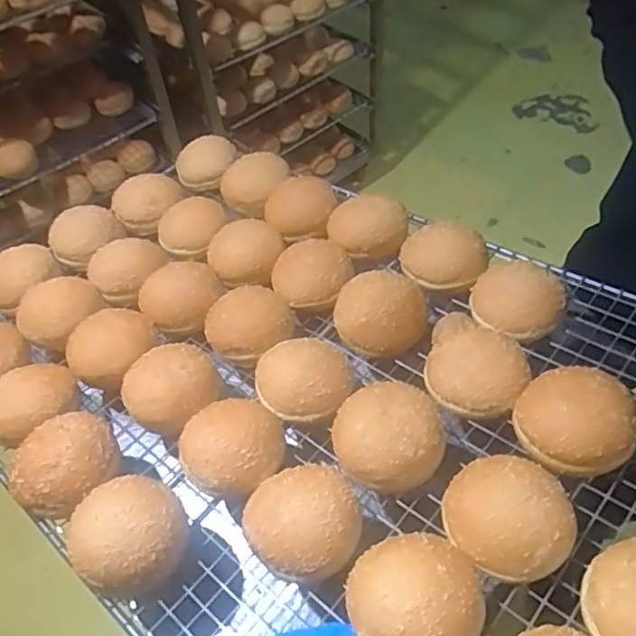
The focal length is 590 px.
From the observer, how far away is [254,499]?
1.620 feet

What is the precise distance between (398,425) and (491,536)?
4.36 inches

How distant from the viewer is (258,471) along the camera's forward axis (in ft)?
1.698

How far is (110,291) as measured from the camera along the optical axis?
2.386 ft

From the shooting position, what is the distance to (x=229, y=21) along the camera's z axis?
157.8cm

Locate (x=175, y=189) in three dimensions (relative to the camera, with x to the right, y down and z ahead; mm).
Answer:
(-207, -187, 863)

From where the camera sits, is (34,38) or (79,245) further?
(34,38)

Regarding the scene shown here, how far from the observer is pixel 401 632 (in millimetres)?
391

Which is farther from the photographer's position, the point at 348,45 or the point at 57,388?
the point at 348,45

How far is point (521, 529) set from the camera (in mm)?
426

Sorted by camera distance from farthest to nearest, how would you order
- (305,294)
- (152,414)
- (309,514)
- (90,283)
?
1. (90,283)
2. (305,294)
3. (152,414)
4. (309,514)

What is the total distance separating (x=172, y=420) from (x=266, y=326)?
0.433ft

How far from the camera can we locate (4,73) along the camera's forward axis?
4.521 feet

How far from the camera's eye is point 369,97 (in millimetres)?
1974

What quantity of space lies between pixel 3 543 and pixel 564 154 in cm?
226.0

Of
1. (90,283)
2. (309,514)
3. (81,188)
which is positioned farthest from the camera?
(81,188)

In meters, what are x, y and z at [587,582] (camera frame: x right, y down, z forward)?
(0.188, 0.184, 0.413)

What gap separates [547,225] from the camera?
207.6 cm

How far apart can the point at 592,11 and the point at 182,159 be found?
55.0 cm

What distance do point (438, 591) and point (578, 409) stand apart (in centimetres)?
18.4

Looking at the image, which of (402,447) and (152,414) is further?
(152,414)

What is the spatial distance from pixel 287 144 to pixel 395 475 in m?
1.596

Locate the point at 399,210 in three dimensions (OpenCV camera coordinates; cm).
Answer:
(9.6, -12.6, 69.7)
